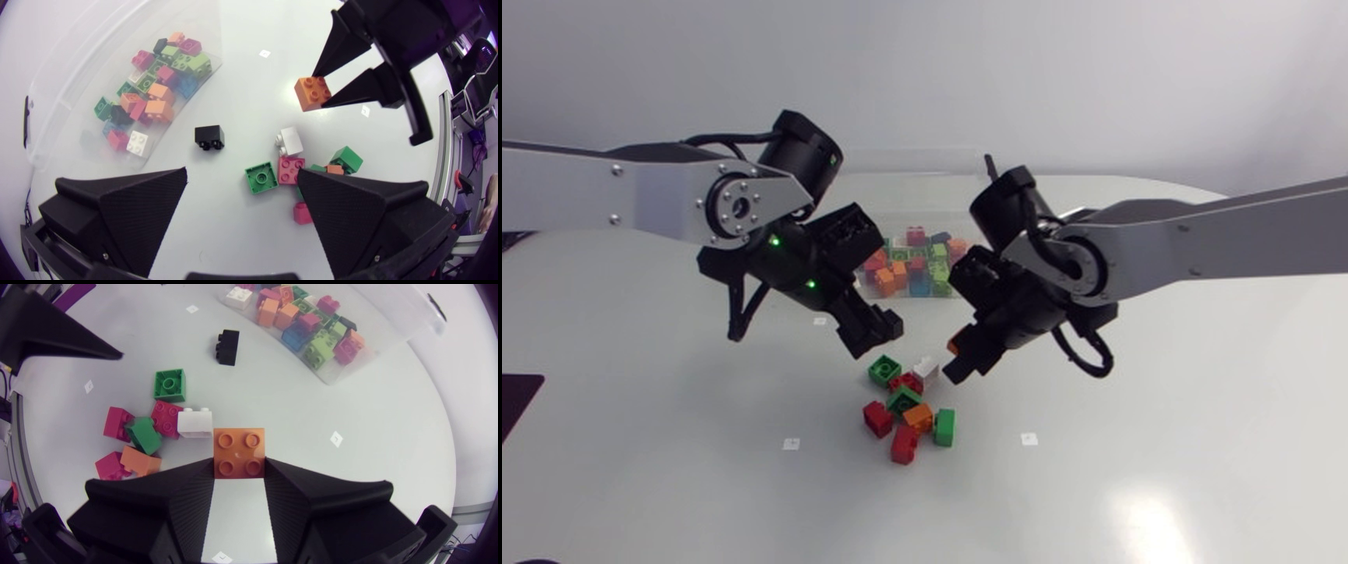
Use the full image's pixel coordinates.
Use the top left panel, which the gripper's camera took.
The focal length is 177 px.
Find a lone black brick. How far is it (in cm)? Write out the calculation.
Pixel: (209, 138)
Opposite edges: (194, 139), (223, 136)
Apparent size = √((223 - 194)² + (139 - 136)²) = 29 px
Actual size ≈ 3.5 cm
Distance = focal length × actual size / apparent size = 177 × 3.5 / 29 = 21.4 cm
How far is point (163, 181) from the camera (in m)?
0.08
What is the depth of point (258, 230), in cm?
19.2
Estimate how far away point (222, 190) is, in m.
0.21
